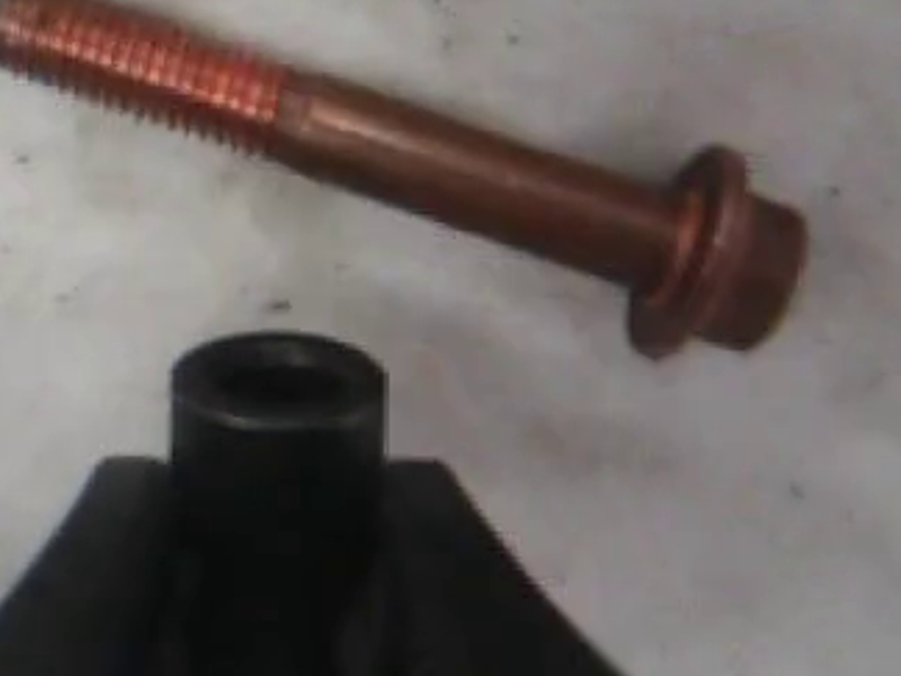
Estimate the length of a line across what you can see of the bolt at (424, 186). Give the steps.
Actual size ≈ 6.4 cm
Endpoints: (94, 102), (797, 281)
Size in pixels = √((797 - 94)² + (281 - 102)²) = 725 px
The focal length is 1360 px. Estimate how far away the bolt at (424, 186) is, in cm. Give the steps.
Distance from the camera = focal length × actual size / size in pixels = 1360 × 6.4 / 725 = 12.0 cm
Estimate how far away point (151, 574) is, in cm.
9.8
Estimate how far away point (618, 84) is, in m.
0.127
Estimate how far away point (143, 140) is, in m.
0.129
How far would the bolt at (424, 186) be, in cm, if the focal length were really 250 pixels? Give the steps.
Distance from the camera = focal length × actual size / size in pixels = 250 × 6.4 / 725 = 2.2 cm
